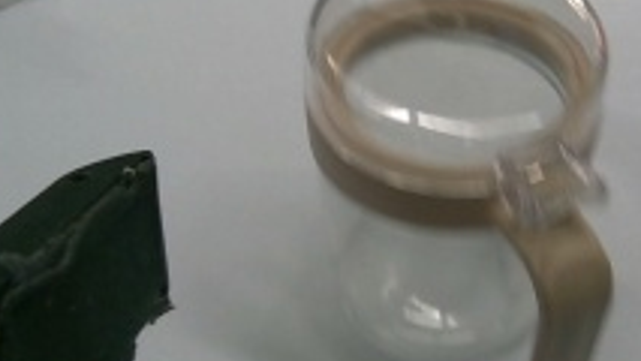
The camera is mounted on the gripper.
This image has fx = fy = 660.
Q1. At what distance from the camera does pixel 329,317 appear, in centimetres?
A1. 23.8cm or so.

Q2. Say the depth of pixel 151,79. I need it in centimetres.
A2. I'd say 32.9cm.

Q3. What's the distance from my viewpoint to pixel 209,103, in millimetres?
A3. Pixel 209,103 sits about 315mm away.

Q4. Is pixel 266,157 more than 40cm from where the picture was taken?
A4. no

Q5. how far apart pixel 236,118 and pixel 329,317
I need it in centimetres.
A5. Around 11.2cm.

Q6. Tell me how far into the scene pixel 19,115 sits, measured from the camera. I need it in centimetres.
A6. Somewhere near 31.9cm.

